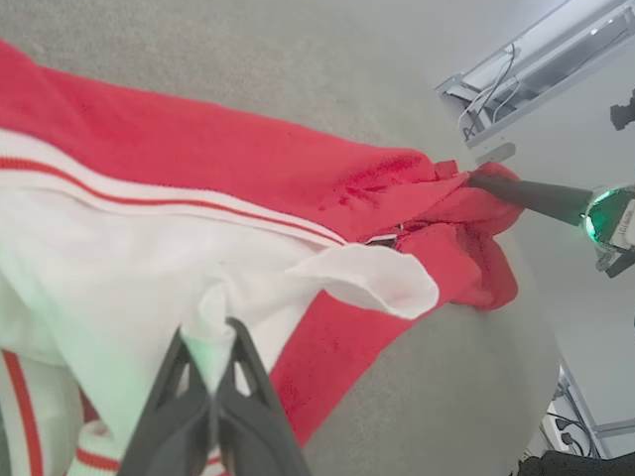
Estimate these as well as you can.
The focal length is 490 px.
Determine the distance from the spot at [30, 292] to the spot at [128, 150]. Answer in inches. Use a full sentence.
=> Between the spot at [30, 292] and the spot at [128, 150], the distance is 2.8 in.
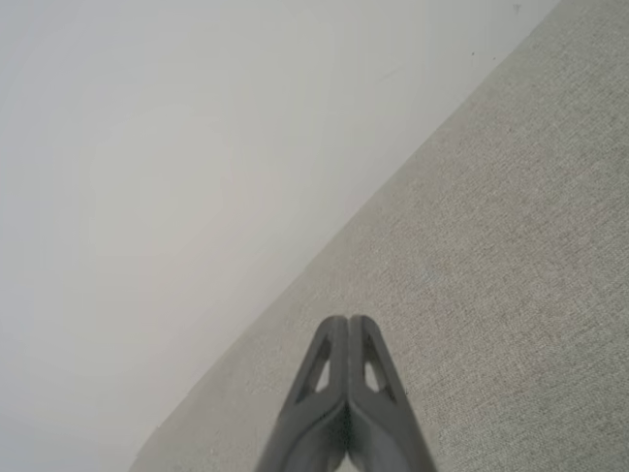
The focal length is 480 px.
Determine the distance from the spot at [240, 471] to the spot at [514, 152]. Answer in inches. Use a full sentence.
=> Between the spot at [240, 471] and the spot at [514, 152], the distance is 11.5 in.
